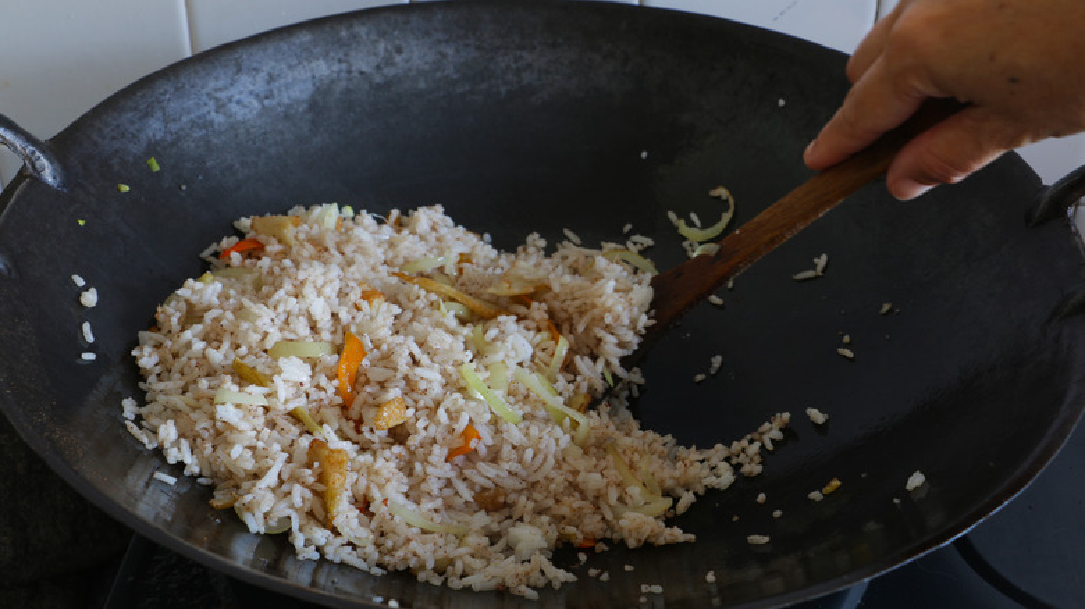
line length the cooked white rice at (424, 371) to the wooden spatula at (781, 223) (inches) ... 6
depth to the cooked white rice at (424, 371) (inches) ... 21
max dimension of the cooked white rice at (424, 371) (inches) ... 9
